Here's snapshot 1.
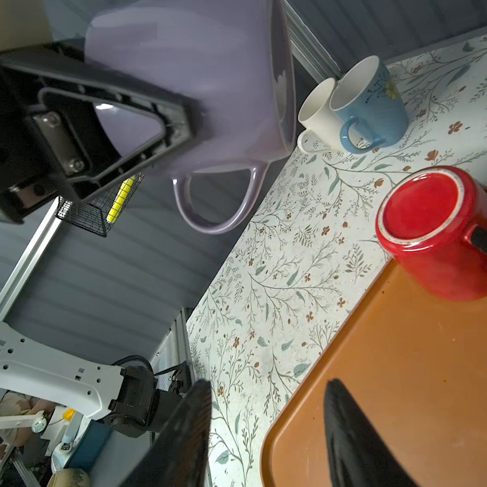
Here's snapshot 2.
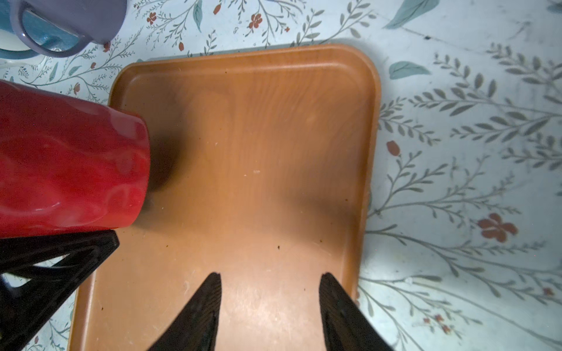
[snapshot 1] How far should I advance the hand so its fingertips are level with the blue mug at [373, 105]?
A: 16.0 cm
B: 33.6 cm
B: 33.6 cm
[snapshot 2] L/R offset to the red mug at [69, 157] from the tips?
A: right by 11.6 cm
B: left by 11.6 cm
B: left by 11.6 cm
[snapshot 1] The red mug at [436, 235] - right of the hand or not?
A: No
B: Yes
B: Yes
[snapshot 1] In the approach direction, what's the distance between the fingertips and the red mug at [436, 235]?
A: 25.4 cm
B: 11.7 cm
B: 11.7 cm
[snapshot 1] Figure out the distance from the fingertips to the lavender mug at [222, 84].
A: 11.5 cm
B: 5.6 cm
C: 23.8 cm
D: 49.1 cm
A: 11.5 cm
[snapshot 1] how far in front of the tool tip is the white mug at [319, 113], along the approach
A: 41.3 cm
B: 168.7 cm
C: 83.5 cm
A: 41.3 cm
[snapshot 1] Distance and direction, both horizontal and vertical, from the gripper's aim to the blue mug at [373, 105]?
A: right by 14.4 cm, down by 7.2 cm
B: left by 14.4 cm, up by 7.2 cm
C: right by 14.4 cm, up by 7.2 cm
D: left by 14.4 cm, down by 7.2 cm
C: right by 14.4 cm, up by 7.2 cm
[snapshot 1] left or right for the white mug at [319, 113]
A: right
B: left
A: right
